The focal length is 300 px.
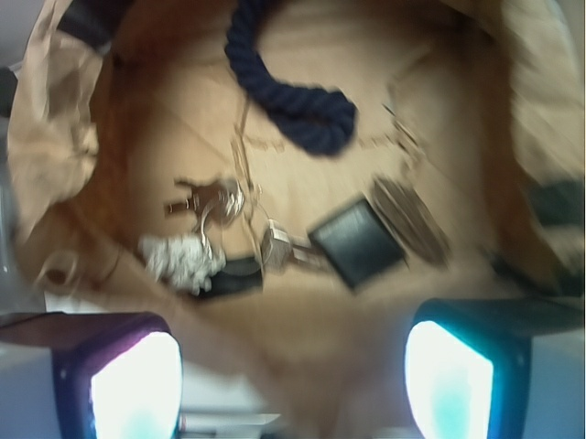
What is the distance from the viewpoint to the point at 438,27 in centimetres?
20.0

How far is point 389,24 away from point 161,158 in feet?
0.635

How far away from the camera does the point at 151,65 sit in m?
0.224

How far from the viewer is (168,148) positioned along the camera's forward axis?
8.93 inches

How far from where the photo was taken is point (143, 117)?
226mm

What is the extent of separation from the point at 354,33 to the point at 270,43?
62mm

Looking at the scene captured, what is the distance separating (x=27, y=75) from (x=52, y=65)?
0.64 inches

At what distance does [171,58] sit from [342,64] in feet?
0.425

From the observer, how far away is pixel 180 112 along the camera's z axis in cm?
22.6

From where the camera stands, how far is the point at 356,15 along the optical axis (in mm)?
208

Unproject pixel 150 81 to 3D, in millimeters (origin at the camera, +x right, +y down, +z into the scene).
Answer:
(-98, -109, 225)

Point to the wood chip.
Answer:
[408, 219]

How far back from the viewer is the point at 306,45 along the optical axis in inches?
8.64

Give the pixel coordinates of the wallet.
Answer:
(357, 241)

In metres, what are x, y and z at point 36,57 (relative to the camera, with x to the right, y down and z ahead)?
(-0.146, -0.100, 0.164)

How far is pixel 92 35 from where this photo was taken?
0.185 m
